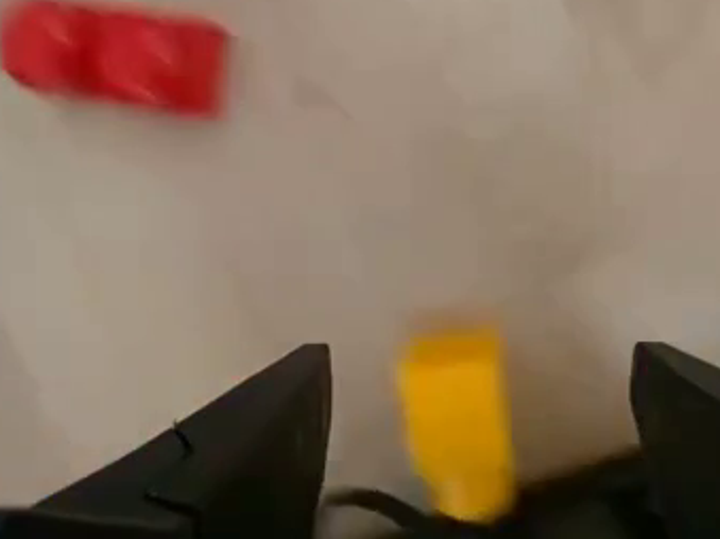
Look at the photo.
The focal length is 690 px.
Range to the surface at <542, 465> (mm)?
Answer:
241mm.
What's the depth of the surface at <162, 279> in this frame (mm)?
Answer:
256mm.
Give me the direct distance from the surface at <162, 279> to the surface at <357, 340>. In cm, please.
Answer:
7.5cm.
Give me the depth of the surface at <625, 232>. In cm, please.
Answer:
22.2cm.
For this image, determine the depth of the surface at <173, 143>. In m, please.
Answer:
0.247m.
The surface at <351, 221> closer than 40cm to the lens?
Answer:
Yes.
